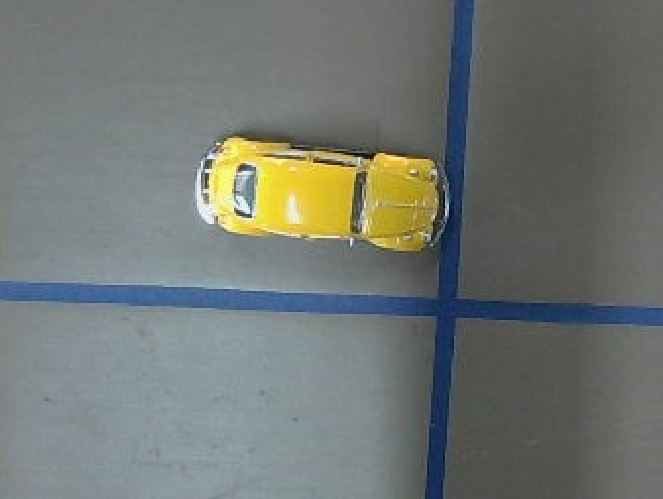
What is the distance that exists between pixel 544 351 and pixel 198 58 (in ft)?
0.783

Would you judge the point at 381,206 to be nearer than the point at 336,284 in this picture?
Yes

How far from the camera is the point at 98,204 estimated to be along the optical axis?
504 millimetres

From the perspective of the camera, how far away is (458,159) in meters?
0.493

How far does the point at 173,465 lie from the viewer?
0.525 meters

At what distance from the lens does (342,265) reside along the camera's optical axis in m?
0.505

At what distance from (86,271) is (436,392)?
195 millimetres

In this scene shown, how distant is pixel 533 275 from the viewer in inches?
19.70

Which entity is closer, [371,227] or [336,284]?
[371,227]

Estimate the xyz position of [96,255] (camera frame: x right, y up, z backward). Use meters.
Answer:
(-0.121, -0.003, -0.508)

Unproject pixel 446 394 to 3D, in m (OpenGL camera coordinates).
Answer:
(0.063, -0.079, -0.512)

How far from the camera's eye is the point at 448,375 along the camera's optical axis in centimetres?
51.1

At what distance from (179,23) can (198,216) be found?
98 millimetres

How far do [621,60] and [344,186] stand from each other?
0.161 metres

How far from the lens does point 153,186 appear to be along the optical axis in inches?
19.76

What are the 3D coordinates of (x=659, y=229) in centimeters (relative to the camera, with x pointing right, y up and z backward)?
(17.7, 1.1, -49.3)

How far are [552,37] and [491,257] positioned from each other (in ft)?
0.391

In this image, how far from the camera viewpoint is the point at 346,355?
51.2cm

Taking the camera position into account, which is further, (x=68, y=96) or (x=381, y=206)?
(x=68, y=96)

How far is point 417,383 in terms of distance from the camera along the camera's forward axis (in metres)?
0.513

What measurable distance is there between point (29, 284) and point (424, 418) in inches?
8.64
